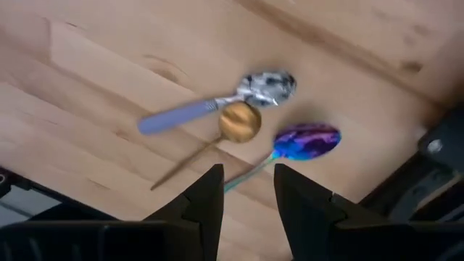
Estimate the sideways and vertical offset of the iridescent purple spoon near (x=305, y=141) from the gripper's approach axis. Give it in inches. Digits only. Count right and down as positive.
[+2.2, +1.0]

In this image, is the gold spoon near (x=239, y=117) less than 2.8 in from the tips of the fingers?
no

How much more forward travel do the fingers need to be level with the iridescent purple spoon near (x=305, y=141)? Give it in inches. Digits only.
3.7

